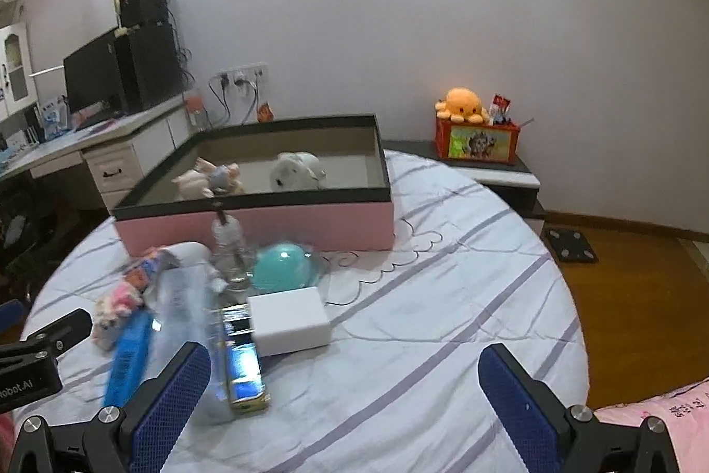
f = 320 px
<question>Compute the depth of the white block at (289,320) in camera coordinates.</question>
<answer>approximately 7.8 inches</answer>
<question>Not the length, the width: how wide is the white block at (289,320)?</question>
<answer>approximately 1.9 inches</answer>
